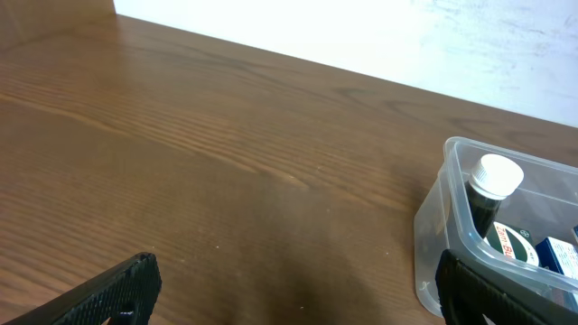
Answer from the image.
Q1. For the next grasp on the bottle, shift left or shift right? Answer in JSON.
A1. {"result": "right"}

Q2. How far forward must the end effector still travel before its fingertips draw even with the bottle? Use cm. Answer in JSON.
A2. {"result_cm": 11.1}

